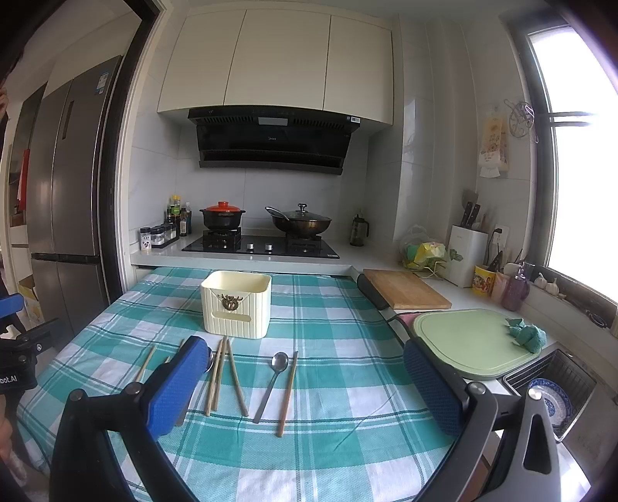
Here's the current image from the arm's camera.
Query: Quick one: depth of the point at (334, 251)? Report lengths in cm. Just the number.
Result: 127
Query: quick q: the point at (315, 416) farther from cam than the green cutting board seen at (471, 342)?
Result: no
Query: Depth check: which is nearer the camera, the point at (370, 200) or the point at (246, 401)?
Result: point at (246, 401)
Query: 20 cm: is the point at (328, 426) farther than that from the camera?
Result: yes
